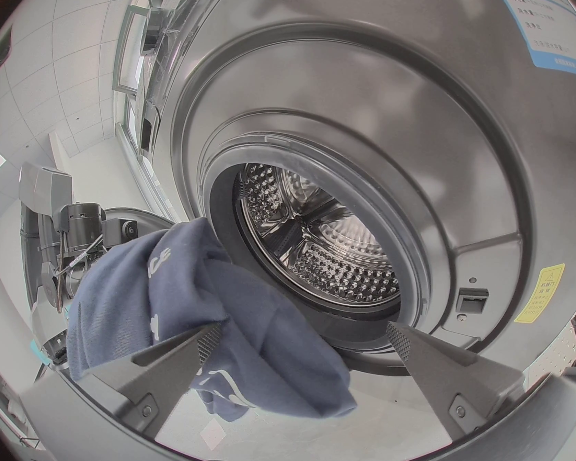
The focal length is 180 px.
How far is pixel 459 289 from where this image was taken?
0.087 metres

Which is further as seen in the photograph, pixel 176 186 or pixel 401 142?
pixel 176 186

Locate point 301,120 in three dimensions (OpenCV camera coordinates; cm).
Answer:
(0.8, -6.8, 9.9)

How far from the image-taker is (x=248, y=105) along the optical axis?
0.373 feet

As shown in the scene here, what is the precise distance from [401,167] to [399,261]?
2.47 inches

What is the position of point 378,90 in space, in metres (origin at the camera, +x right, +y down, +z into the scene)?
(0.041, -0.065, 0.063)

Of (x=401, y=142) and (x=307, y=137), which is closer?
(x=401, y=142)

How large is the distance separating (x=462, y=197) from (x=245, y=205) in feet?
1.046

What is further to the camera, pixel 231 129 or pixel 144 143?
pixel 144 143

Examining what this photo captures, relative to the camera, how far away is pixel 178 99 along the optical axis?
14.6 cm

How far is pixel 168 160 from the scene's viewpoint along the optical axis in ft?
0.812

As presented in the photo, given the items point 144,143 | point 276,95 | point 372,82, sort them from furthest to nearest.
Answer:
point 144,143
point 276,95
point 372,82

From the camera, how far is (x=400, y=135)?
0.233 ft

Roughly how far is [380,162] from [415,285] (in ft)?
0.298

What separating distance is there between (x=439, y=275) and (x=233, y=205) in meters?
0.297

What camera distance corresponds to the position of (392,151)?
7.9cm

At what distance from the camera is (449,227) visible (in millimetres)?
78

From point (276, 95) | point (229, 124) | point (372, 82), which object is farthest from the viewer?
point (229, 124)

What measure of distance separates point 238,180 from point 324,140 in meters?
0.195

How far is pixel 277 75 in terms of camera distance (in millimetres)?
86

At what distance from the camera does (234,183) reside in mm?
264

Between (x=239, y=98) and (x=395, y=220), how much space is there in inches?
5.41

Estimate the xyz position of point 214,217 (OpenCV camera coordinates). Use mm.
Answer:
(-115, -21, 271)
